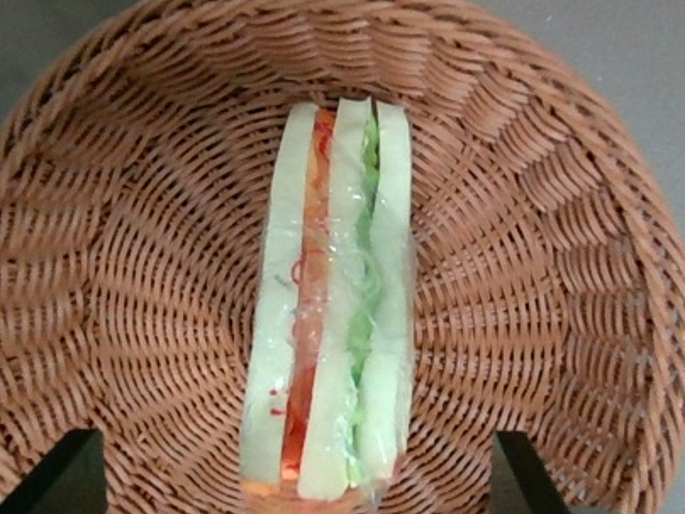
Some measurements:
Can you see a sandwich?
Yes
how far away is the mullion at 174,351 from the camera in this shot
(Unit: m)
I can't find the mullion in this picture.
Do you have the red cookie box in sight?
No
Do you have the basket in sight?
Yes
